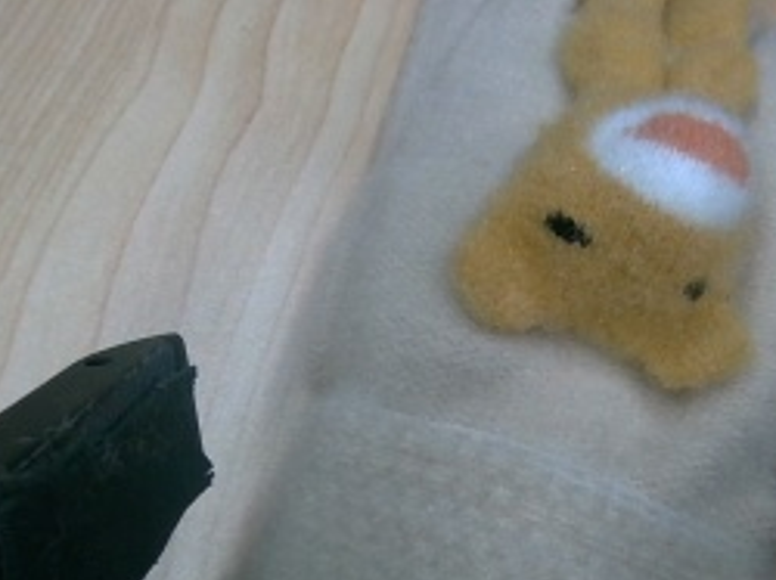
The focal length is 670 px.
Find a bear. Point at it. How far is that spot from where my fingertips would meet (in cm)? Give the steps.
Where the fingertips would meet: at (548, 407), depth ~ 11.2 cm
Bear: at (622, 243), depth ~ 8.1 cm
Ahead = object depth - fingertip depth = 8.1 - 11.2 = -3.1 cm
Right of the fingertips ~ 0.6 cm
Down from the fingertips ~ -2.2 cm
Distance = sqrt(ahead**2 + right**2 + down**2) = sqrt((-3.1)**2 + 0.6**2 + (-2.2)**2) = 3.8 cm
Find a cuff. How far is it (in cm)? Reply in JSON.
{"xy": [513, 569], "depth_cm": 7.8}
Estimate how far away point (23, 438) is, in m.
0.062
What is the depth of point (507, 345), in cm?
8.6
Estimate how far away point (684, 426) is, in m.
0.088
